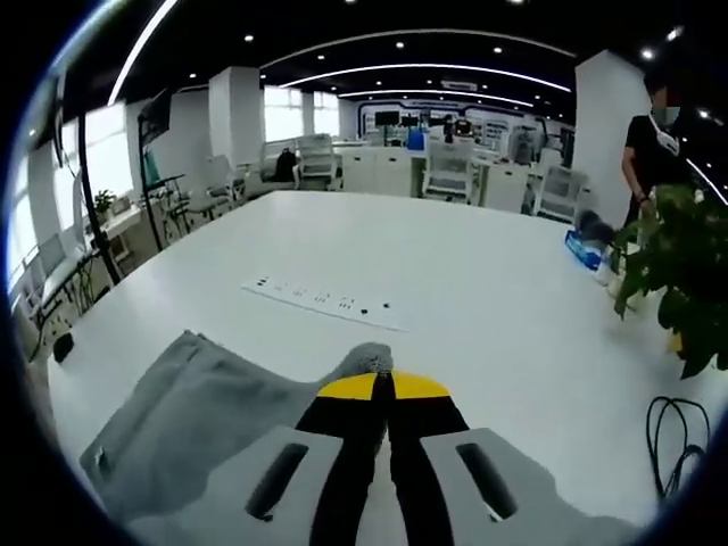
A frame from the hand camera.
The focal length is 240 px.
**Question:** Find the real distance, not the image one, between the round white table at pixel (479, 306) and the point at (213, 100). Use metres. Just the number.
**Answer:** 5.01

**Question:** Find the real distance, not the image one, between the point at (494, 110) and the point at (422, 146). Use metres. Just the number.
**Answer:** 4.23

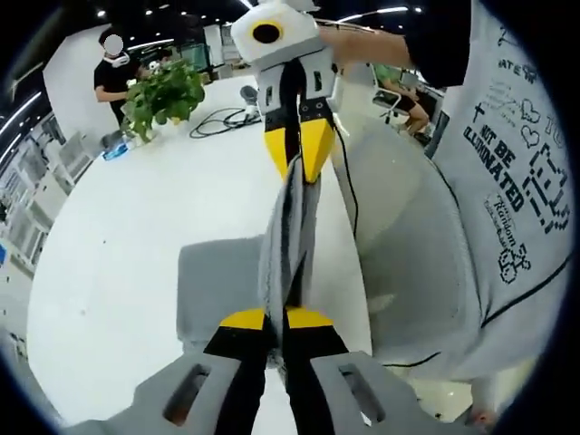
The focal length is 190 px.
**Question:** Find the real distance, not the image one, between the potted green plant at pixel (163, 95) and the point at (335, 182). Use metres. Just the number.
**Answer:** 0.64

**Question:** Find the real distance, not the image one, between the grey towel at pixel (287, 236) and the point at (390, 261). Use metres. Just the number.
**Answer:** 0.24

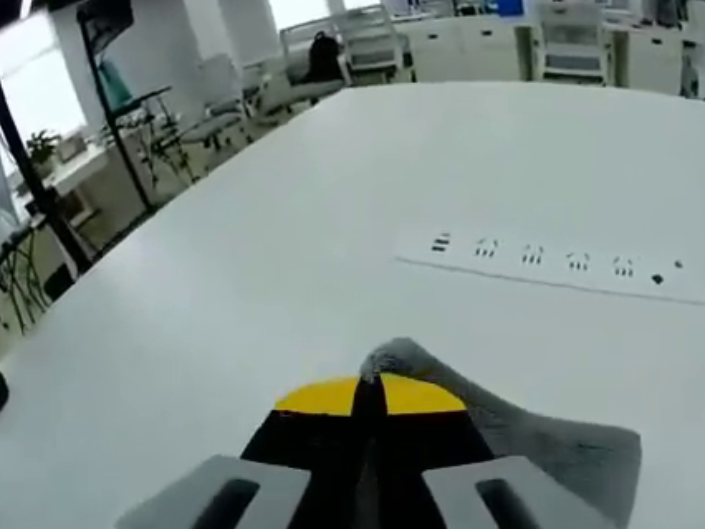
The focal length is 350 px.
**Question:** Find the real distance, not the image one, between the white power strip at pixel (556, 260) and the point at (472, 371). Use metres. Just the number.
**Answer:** 0.13

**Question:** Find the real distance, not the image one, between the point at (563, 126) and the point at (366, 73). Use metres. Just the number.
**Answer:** 2.29

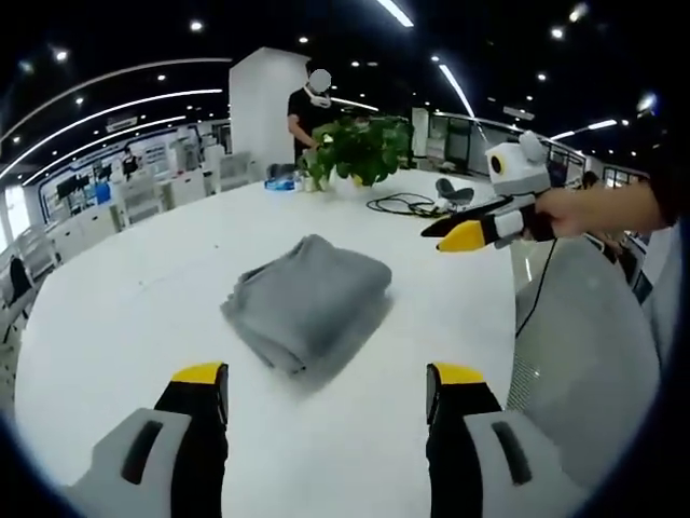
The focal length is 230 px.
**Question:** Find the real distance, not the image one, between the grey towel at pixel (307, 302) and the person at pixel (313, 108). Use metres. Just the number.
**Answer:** 1.72

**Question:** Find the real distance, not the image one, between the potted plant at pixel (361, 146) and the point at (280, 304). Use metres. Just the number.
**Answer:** 0.60

